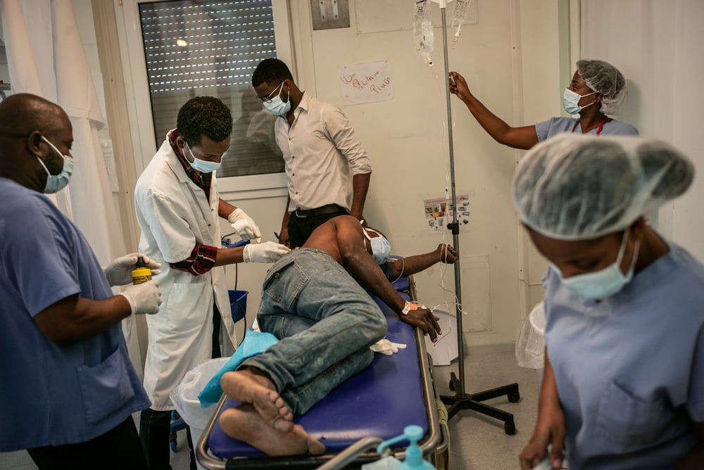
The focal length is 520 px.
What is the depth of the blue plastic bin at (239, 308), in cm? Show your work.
Opposite edges: (234, 289), (238, 321)
True span ≈ 15.7 cm
Apparent span = sqrt((238 - 234)^2 + (321 - 289)^2) = 32 px
Depth = focal length * true span / apparent span = 520 * 15.7 / 32 = 255.1 cm
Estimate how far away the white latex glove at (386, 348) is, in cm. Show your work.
Opposite edges: (370, 348), (406, 345)
True span ≈ 12.4 cm
Apparent span = sqrt((406 - 370)^2 + (348 - 345)^2) = 36 px
Depth = focal length * true span / apparent span = 520 * 12.4 / 36 = 179.1 cm
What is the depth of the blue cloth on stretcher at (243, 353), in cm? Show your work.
Opposite edges: (272, 333), (200, 405)
True span ≈ 31.5 cm
Apparent span = sqrt((272 - 200)^2 + (405 - 333)^2) = 102 px
Depth = focal length * true span / apparent span = 520 * 31.5 / 102 = 160.6 cm
